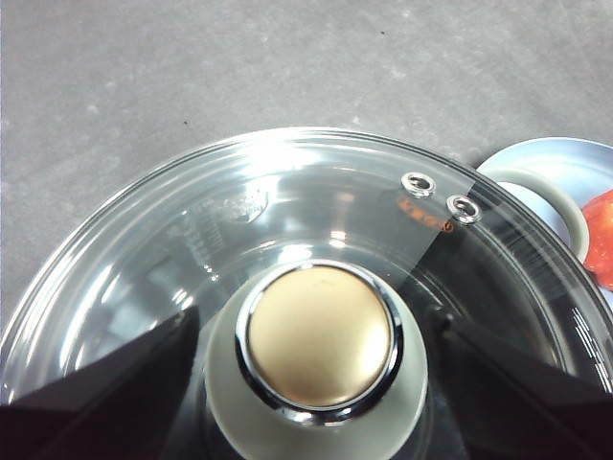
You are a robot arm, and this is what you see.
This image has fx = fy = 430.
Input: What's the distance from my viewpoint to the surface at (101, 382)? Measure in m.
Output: 0.086 m
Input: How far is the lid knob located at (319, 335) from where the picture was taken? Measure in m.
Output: 0.121 m
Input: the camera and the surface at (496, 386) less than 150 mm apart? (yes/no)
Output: yes
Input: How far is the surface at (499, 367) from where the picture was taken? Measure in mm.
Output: 92 mm
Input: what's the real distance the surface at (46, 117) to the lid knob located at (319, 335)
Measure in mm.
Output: 401 mm
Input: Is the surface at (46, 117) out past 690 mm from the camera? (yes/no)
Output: no
